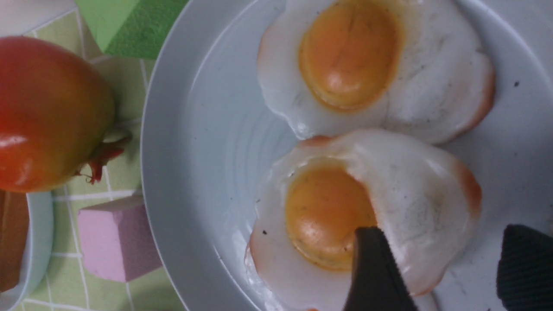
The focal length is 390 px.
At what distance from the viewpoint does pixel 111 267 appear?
19.7cm

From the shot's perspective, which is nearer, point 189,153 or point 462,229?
point 462,229

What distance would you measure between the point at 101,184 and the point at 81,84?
76 mm

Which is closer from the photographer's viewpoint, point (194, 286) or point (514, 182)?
point (514, 182)

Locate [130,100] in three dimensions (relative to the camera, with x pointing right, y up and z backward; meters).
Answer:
(-0.087, 0.035, -0.222)

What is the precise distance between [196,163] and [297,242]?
0.076 meters

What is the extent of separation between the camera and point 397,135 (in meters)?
0.133

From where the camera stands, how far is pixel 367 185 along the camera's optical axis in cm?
13.4

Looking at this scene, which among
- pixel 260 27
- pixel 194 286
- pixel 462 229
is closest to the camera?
pixel 462 229

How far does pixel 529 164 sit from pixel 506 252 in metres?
0.039

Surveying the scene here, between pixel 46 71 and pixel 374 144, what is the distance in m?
0.152

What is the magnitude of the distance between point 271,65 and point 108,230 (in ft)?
0.376

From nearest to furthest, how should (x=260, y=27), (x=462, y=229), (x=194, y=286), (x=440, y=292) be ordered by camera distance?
(x=462, y=229), (x=440, y=292), (x=260, y=27), (x=194, y=286)

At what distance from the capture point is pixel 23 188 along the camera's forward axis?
0.624ft

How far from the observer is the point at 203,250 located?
0.656 ft

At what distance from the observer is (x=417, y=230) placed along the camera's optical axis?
126 mm

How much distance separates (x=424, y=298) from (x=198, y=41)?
0.145m

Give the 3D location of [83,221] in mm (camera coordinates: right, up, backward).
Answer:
(-105, -31, -206)

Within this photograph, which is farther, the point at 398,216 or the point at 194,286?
the point at 194,286

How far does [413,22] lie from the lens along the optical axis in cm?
13.7

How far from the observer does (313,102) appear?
0.159 m

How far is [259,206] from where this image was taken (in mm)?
167

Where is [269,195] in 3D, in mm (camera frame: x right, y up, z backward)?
(-6, -13, -162)
